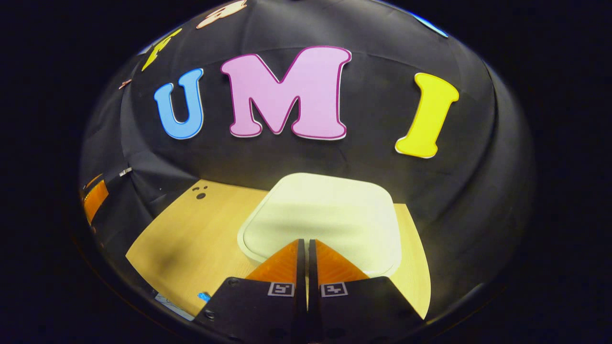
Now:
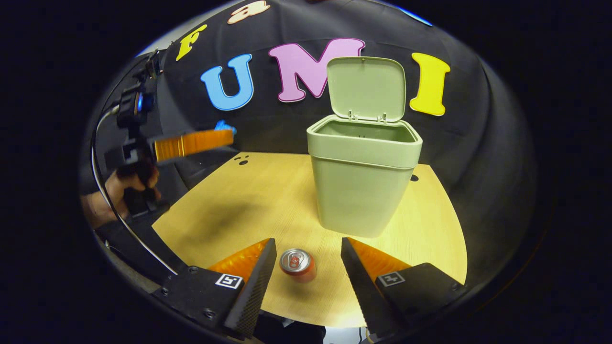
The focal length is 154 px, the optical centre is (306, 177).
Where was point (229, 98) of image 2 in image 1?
[179, 125]
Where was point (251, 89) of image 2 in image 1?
[200, 116]
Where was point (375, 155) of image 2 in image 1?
hidden
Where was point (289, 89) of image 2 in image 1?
[242, 120]
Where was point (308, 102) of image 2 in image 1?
[266, 139]
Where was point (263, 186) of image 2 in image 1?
[219, 233]
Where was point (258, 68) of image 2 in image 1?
[209, 89]
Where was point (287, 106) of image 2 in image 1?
[241, 141]
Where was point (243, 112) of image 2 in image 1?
[196, 143]
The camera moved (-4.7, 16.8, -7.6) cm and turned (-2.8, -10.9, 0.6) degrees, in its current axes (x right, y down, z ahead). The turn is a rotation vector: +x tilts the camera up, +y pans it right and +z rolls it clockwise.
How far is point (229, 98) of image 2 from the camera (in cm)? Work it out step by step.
Match in image 1: (179, 125)
Lens distortion: too large to triangulate
Depth ~ 55.1 cm
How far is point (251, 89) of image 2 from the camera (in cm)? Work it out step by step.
Match in image 1: (200, 116)
Lens distortion: too large to triangulate
Depth ~ 51.2 cm
